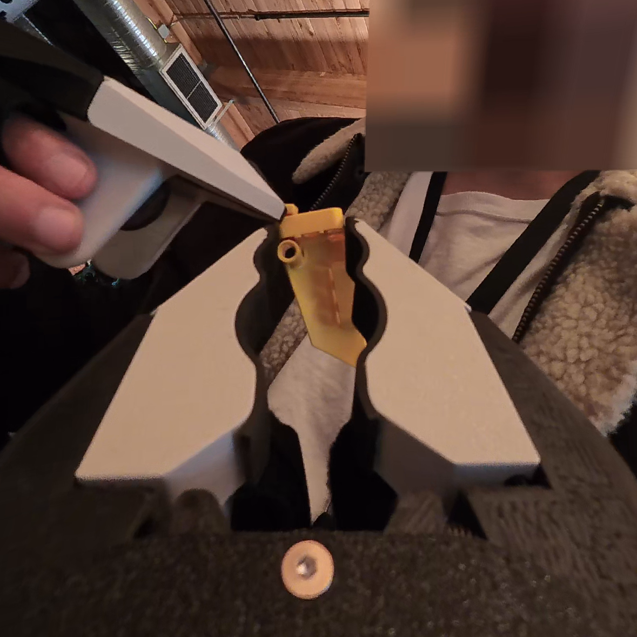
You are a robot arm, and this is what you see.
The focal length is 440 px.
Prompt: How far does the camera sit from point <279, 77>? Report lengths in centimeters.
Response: 391.9 centimeters

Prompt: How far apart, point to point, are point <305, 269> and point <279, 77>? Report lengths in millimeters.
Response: 4455 millimeters

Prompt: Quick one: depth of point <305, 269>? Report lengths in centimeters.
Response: 15.1 centimeters

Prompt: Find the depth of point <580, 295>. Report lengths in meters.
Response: 0.203 meters

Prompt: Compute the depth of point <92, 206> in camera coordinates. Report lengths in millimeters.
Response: 134 millimeters

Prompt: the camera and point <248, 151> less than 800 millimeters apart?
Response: yes

